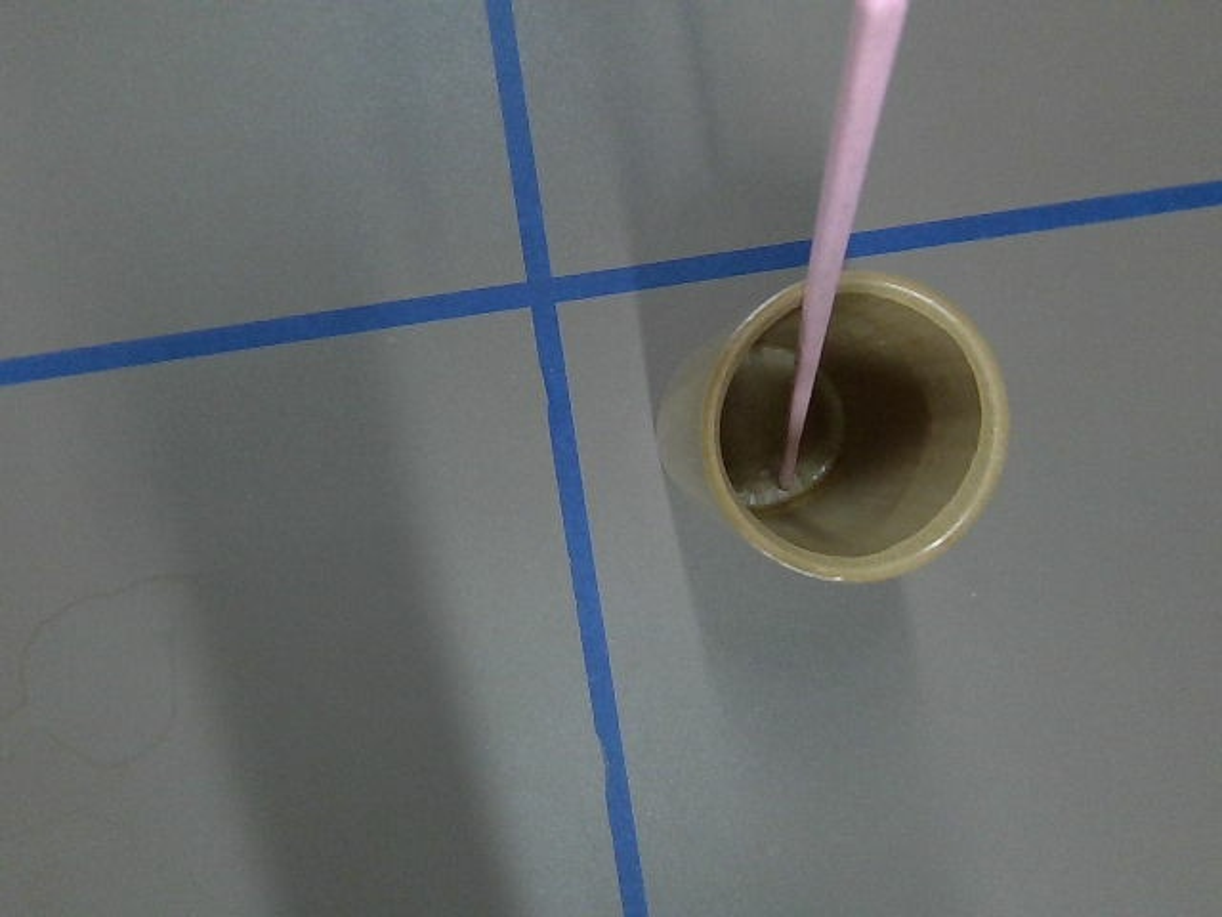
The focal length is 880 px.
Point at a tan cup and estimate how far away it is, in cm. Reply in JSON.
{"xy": [902, 457], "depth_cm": 28.7}
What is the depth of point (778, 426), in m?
0.351
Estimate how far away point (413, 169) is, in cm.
34.7
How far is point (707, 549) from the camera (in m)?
0.360
